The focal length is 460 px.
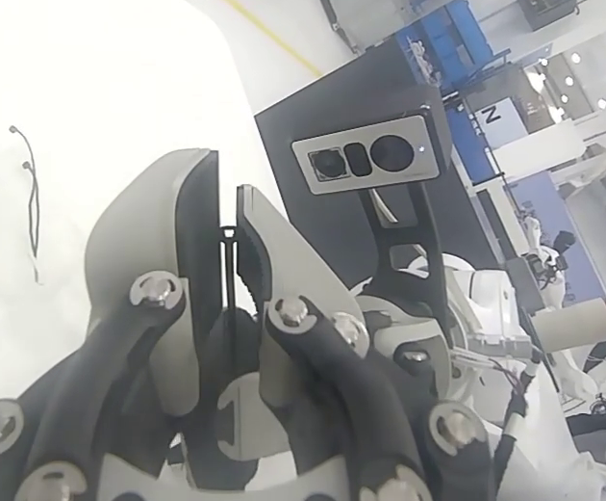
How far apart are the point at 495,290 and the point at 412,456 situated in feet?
0.823

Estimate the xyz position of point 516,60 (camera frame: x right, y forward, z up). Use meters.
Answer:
(2.685, 5.954, 2.391)

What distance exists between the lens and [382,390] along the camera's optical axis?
3.28 inches

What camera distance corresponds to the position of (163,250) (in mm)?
107

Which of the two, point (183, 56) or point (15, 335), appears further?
point (183, 56)

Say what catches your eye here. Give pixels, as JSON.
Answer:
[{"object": "strand", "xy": [35, 200]}, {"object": "zip tie", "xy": [231, 257]}]

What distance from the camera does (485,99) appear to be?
6.316 meters

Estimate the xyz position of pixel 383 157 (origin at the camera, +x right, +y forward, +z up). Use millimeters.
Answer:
(35, 207, 41)

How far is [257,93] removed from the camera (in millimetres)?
2749

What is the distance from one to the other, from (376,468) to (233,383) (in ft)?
0.249

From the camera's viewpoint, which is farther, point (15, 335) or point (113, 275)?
point (15, 335)

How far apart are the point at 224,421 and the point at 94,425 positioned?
7.2 centimetres

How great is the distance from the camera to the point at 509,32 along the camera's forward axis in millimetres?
5636

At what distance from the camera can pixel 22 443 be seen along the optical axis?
6.7 cm

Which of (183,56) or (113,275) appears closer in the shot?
(113,275)

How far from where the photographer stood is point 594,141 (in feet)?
20.949

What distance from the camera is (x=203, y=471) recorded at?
0.440 feet

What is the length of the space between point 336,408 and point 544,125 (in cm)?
717.6
